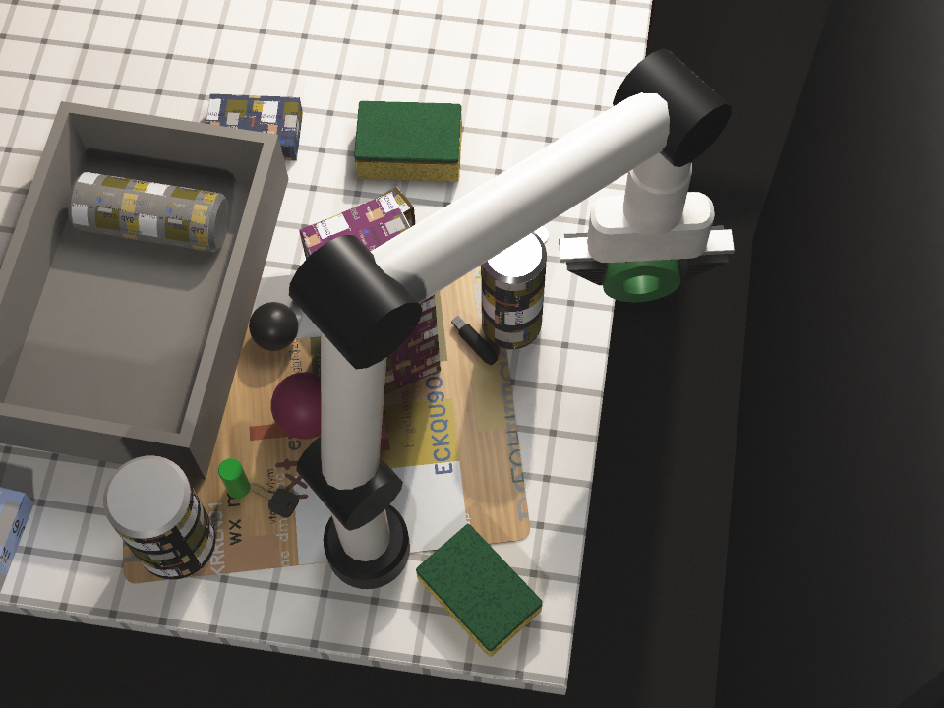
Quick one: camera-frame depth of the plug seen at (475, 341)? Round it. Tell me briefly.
Close to 127 centimeters.

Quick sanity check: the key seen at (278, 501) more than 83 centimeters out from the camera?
yes

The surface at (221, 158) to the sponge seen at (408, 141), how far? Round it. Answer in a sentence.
My estimate is 17 centimeters.

